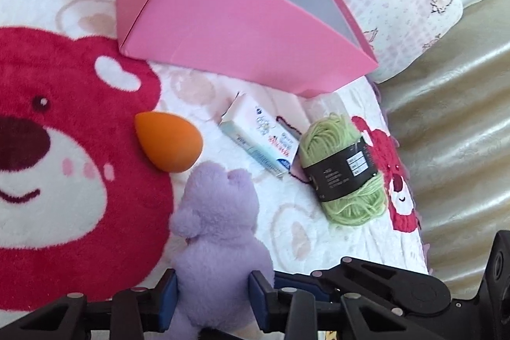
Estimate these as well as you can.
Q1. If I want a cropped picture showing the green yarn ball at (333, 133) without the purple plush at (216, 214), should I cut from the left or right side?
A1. left

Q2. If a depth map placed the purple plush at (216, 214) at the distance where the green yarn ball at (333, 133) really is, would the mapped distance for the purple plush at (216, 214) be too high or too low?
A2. too high

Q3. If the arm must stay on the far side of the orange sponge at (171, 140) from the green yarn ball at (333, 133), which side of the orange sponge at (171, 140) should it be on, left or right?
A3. left

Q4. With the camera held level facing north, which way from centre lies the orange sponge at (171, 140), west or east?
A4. west

